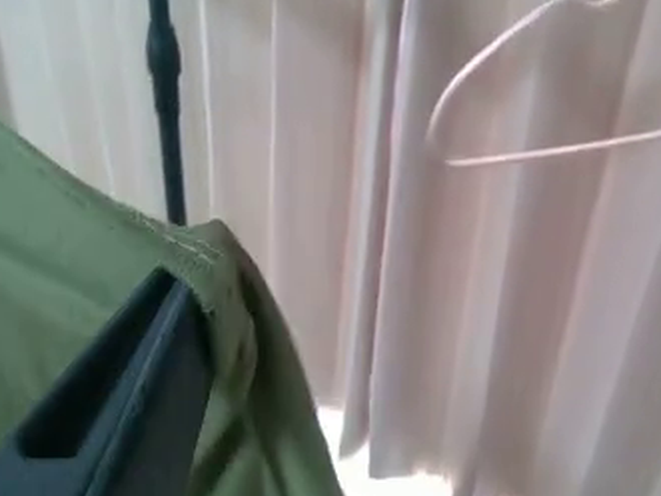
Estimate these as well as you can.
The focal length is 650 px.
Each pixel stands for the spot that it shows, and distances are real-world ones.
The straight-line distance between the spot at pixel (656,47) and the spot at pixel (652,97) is 2.0 in.
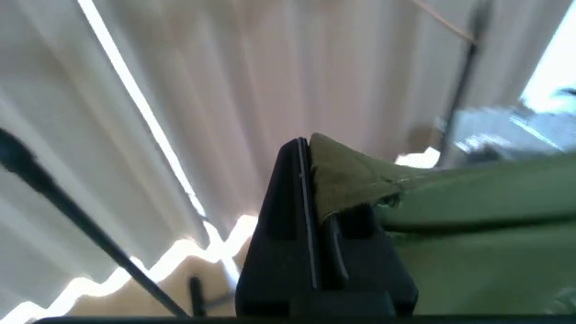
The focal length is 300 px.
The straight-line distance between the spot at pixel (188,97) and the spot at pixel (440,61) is 30.6 in.
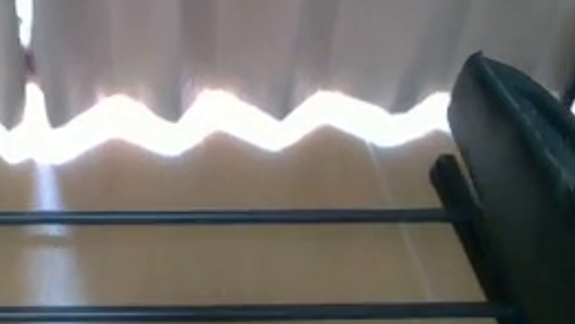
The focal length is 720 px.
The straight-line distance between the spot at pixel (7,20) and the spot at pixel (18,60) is 2.8 in.
